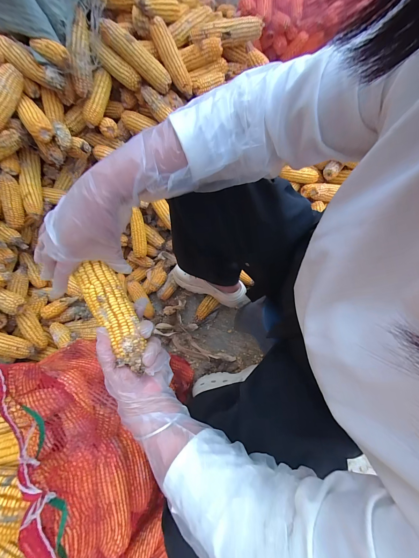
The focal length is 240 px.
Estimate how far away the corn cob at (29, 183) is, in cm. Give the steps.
Edges: (28, 147), (33, 217)
True span: about 20.2 cm
Span in pixels = sqrt((33 - 28)^2 + (217 - 147)^2) = 70 px
Distance = focal length * true span / span in pixels = 240 * 20.2 / 70 = 69.3 cm
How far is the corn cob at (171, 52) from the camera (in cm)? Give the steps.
Edges: (153, 18), (189, 98)
True span: about 23.9 cm
Span in pixels = sqrt((189 - 153)^2 + (98 - 18)^2) = 88 px
Distance = focal length * true span / span in pixels = 240 * 23.9 / 88 = 65.2 cm
